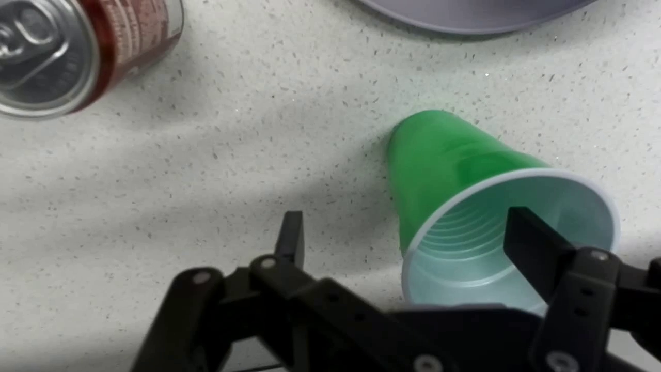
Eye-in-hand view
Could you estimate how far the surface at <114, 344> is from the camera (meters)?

Maybe 0.335 m.

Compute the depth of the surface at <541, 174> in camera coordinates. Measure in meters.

0.137 m, roughly.

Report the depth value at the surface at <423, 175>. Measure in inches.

Approximately 6.9 in.

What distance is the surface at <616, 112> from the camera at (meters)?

I'd say 0.260 m.

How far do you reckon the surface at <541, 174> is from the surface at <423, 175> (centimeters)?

Just about 5.1 cm.

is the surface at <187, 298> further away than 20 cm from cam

No.

